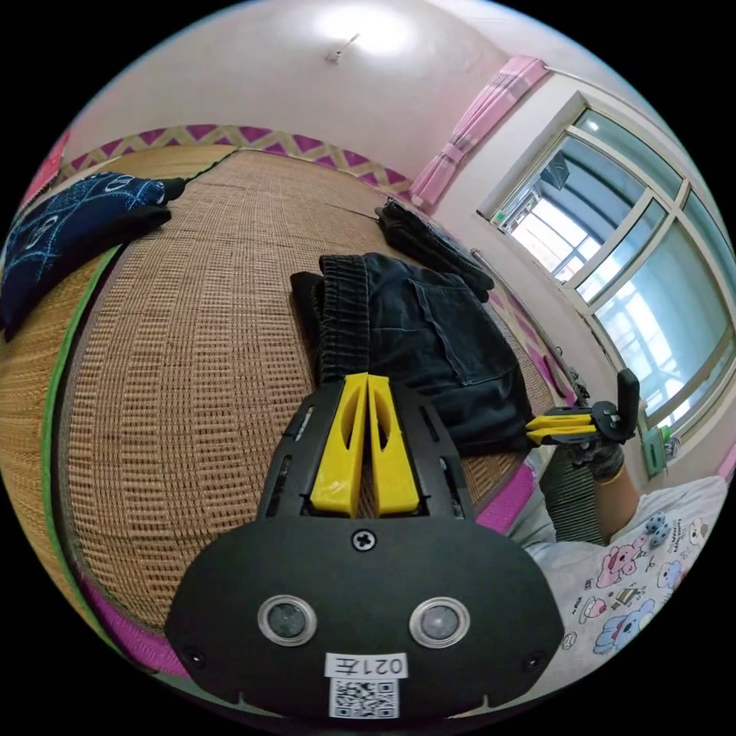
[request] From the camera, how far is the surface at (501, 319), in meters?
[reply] around 0.681 meters
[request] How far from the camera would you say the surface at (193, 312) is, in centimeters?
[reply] around 17.8 centimeters
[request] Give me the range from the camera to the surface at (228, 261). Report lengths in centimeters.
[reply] around 23.6 centimeters
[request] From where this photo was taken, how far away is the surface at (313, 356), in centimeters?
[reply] around 22.6 centimeters
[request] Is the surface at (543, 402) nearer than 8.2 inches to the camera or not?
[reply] no
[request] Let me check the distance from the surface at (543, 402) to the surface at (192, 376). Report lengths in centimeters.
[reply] around 74.0 centimeters
